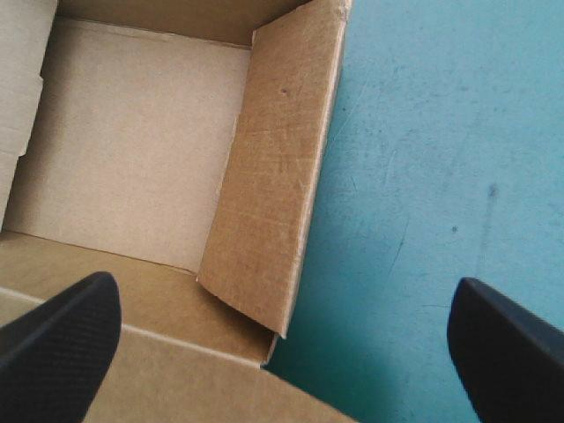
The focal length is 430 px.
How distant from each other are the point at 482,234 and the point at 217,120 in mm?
211

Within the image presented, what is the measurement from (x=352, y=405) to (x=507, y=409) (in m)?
0.232

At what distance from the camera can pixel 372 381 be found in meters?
0.304

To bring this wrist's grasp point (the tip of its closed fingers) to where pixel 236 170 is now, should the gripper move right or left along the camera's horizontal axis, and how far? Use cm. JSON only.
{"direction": "left", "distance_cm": 3.0}

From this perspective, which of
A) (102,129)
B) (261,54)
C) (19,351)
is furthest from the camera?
(102,129)

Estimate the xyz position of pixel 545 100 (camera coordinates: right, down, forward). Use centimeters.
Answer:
(18.7, -6.5, 31.1)

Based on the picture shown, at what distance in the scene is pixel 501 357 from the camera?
0.097 meters

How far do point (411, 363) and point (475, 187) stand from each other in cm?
13.1

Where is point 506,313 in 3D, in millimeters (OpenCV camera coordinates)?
(50, 27, 98)

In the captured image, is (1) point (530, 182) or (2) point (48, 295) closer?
(2) point (48, 295)

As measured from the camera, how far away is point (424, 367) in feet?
0.986

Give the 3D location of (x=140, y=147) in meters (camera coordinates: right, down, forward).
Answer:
(-0.110, -0.034, 0.344)

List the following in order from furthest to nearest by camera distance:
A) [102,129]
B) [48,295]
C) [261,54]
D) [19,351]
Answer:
[102,129] → [261,54] → [48,295] → [19,351]

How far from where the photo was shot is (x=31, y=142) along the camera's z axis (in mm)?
354

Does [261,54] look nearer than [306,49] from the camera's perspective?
No

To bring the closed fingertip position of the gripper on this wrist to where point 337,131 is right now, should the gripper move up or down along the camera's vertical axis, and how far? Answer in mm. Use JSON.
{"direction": "up", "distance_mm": 77}

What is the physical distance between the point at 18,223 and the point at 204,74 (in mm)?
188

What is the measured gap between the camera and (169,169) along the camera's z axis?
33.9cm

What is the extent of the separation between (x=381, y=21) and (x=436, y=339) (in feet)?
0.771

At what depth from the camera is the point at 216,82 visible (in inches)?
13.49

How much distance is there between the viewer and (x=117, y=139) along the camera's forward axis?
34.7 cm

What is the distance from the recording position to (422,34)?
1.074ft

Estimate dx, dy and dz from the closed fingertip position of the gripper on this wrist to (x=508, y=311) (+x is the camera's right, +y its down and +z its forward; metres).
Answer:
(0.050, -0.005, -0.024)

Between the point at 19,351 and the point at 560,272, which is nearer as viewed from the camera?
the point at 19,351

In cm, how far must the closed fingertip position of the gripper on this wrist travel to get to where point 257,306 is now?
10.4

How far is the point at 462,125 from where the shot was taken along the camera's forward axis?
316 millimetres

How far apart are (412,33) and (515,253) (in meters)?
0.174
